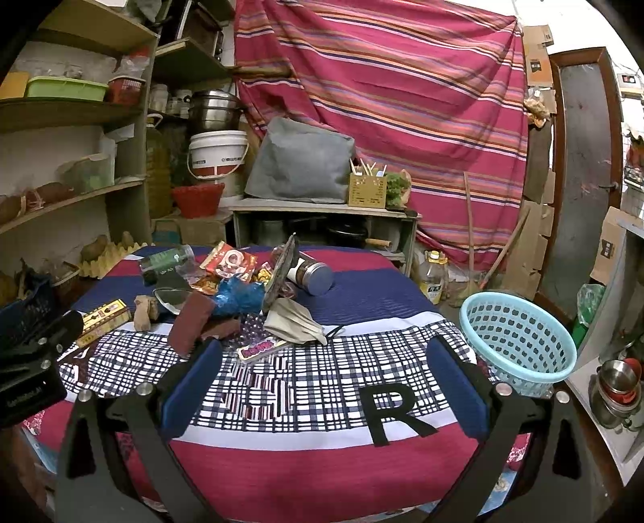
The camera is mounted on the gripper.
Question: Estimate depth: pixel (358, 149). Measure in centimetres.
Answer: Roughly 119.9 cm.

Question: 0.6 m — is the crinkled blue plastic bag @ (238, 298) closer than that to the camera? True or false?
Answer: True.

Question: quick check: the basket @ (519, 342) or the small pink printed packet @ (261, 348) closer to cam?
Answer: The small pink printed packet.

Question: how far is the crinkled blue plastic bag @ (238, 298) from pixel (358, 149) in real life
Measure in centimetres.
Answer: Roughly 113.1 cm.

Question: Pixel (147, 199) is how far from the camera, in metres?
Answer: Roughly 0.784 m.

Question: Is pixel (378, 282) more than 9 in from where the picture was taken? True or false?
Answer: True.

